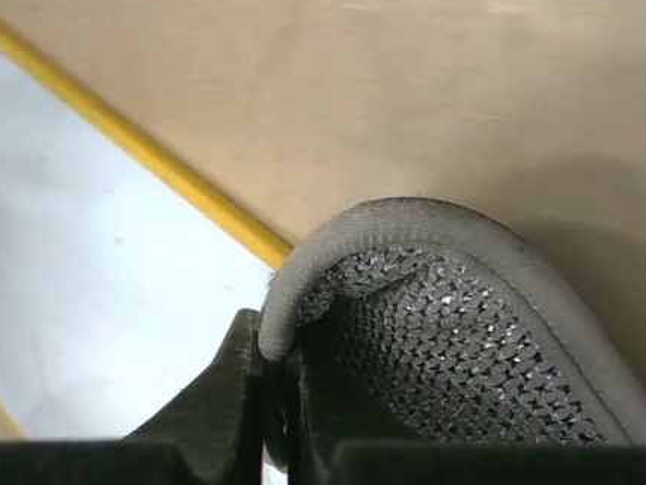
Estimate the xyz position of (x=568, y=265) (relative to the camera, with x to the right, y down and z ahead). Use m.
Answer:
(0.042, 0.004, 0.115)

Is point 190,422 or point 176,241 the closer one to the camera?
point 190,422

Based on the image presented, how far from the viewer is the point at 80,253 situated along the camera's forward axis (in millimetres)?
223

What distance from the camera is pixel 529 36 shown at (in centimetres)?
10.7

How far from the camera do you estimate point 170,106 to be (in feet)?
0.56

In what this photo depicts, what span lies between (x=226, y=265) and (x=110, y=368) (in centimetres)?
9.1

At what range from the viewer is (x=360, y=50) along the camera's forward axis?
12.8cm

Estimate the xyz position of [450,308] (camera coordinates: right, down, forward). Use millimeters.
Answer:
(19, 10, 102)

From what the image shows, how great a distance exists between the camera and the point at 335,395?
93mm

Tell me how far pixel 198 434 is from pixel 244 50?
0.10 m

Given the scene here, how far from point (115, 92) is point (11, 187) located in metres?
0.09

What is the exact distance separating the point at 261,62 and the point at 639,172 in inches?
3.18

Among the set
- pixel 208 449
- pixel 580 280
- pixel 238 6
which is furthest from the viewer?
pixel 238 6

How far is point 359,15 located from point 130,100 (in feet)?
0.27

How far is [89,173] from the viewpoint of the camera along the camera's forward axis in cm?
20.3

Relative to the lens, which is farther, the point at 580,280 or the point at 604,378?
the point at 580,280

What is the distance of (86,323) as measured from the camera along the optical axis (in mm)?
236

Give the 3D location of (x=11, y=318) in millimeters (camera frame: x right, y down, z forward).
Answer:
(-142, 34, 287)

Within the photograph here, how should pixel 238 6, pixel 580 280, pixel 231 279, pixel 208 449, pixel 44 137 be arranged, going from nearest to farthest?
pixel 208 449 → pixel 580 280 → pixel 238 6 → pixel 231 279 → pixel 44 137

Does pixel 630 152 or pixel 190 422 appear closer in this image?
pixel 190 422

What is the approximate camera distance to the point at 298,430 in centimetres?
8.0

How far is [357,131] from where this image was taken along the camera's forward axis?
134 millimetres
